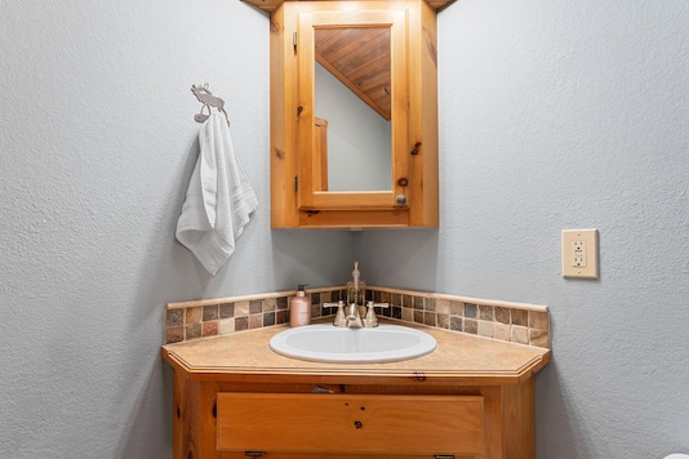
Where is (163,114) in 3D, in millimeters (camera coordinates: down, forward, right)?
(-330, 1095, -520)

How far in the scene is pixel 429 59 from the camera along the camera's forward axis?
122 cm

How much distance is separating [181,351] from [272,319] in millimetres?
338

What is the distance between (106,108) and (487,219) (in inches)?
43.1

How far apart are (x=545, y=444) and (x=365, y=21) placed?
131 cm

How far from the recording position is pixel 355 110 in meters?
1.23

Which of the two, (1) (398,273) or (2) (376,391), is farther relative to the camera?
(1) (398,273)

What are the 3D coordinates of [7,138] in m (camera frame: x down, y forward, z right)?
(-0.21, 0.86, -0.76)

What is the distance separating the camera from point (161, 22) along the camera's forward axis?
1106mm

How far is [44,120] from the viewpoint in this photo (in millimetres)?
912

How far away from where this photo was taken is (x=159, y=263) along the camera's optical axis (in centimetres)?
108

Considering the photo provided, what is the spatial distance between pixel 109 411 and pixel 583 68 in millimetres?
1489

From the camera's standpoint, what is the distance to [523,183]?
3.48ft

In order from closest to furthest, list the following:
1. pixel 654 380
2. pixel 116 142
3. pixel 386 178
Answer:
pixel 654 380 < pixel 116 142 < pixel 386 178

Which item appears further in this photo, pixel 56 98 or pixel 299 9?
pixel 299 9

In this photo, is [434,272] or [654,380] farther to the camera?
[434,272]

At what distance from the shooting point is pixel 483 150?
3.76 ft

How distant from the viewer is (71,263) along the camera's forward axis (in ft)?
3.07

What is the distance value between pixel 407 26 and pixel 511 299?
88 cm

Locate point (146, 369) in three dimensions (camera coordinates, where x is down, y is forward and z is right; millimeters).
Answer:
(387, 1037, -546)

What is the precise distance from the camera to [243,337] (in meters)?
1.16

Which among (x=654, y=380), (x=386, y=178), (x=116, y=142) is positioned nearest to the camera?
(x=654, y=380)

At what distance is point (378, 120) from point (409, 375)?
30.6 inches
